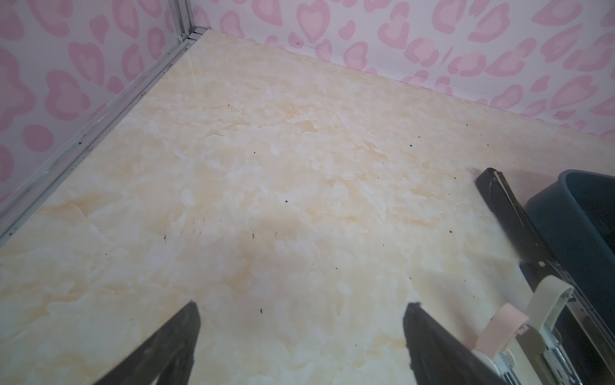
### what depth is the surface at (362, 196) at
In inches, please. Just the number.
12.2

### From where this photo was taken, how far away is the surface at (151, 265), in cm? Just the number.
22.1

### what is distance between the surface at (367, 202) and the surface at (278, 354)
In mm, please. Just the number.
202

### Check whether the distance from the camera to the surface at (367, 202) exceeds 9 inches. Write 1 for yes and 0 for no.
1

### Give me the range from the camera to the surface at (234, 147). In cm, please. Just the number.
32.0

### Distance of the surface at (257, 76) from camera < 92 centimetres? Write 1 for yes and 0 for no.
1

